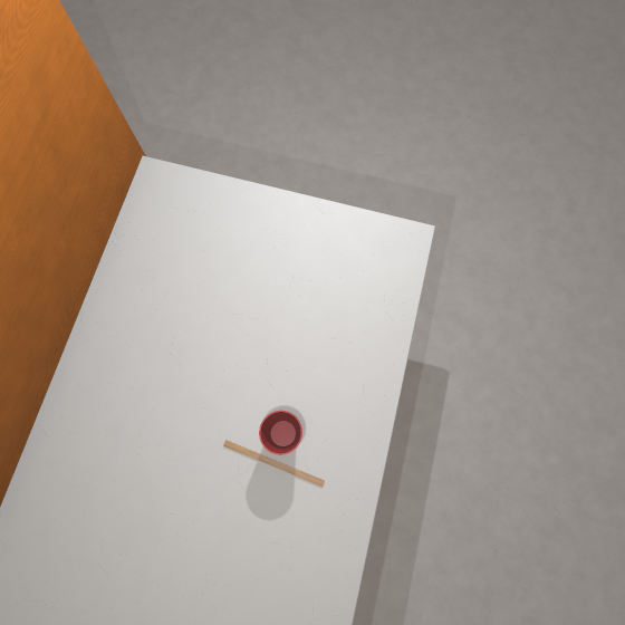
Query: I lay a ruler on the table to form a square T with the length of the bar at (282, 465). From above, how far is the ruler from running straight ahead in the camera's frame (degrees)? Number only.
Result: 21
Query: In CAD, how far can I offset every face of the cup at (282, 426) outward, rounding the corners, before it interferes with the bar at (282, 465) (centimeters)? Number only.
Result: 2.6
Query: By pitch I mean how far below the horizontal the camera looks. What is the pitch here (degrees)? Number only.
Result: 75
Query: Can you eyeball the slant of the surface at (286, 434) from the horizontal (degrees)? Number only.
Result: 0
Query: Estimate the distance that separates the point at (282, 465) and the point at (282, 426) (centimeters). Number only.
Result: 7.8
